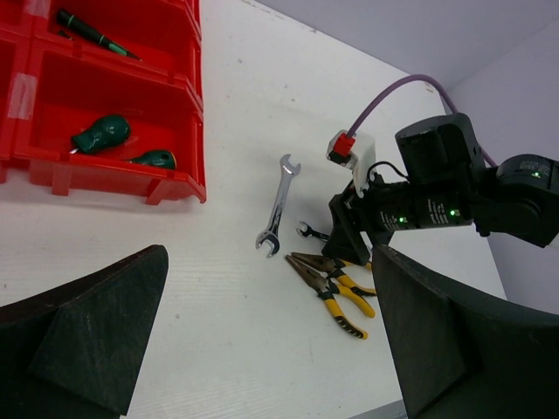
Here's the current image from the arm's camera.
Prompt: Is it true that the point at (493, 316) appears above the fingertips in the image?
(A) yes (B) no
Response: B

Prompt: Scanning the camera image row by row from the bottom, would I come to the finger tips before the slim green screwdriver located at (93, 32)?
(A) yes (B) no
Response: A

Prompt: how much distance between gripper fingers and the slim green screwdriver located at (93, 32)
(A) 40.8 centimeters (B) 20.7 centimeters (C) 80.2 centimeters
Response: A

